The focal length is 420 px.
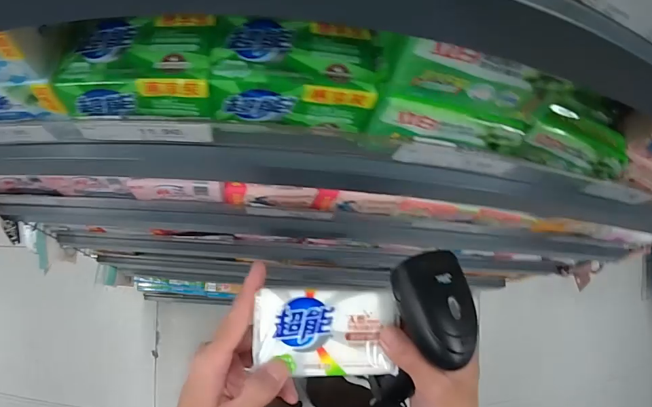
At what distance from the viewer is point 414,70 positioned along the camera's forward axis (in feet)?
0.776

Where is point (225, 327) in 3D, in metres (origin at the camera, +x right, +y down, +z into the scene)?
(-0.074, 0.092, 0.295)

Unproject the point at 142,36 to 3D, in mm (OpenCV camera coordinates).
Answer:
(-117, -116, 245)

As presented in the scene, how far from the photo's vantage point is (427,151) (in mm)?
307

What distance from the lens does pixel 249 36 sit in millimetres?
258

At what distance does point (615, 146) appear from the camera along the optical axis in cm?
30.0

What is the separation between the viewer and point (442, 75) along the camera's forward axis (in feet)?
0.780

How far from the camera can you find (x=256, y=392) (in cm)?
26.9

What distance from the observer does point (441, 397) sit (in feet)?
0.957

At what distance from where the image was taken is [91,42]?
239 mm

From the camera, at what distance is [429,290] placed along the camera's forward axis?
30.0cm
